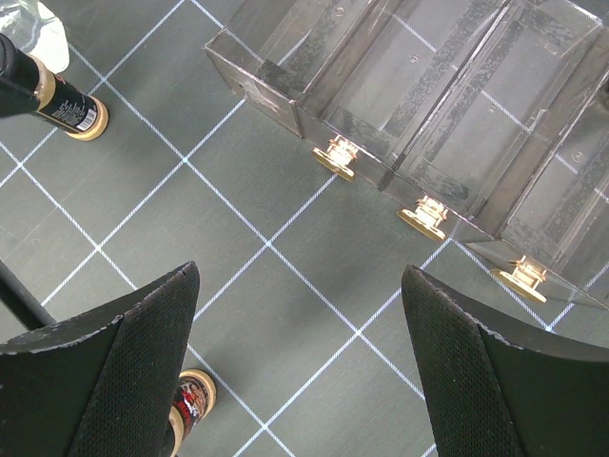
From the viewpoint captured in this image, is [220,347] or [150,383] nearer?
[150,383]

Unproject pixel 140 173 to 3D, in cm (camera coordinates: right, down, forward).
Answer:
(-14.6, -4.8, 32.6)

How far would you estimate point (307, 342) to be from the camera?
0.305 metres

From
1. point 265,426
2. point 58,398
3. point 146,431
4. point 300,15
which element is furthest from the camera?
point 300,15

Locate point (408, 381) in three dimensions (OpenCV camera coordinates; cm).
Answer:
(8.2, 12.3, 29.7)

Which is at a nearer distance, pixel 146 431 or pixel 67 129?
pixel 146 431

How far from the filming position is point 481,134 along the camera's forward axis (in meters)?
0.308

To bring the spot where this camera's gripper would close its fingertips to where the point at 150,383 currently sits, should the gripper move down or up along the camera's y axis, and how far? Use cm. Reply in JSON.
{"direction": "down", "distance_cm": 2.6}

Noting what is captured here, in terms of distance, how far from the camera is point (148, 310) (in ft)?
0.335

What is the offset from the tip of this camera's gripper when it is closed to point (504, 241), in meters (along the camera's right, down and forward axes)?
(0.130, -0.009, 0.087)

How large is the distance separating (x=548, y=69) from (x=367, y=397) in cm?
31.0

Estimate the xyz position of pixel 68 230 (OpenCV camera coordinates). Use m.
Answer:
(-0.210, 0.002, 0.327)

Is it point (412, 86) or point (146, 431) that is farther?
point (412, 86)

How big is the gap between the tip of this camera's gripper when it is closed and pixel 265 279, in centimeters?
16.7

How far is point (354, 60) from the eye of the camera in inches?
12.53

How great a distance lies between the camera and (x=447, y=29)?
317 millimetres

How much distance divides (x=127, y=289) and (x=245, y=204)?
4.99 inches

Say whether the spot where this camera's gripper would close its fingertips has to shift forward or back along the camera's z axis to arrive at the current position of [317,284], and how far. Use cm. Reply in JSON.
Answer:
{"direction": "forward", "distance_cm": 15.9}

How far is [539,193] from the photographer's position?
30.0 cm

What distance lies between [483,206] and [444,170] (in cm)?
4.2

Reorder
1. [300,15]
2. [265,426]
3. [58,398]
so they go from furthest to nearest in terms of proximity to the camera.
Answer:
1. [300,15]
2. [265,426]
3. [58,398]

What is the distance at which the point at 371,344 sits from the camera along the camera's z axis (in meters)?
0.301

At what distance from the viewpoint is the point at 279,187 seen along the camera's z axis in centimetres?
31.7

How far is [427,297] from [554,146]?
19.4 cm

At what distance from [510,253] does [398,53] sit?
190mm

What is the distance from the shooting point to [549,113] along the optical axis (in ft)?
0.986

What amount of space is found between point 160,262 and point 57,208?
10.8 centimetres
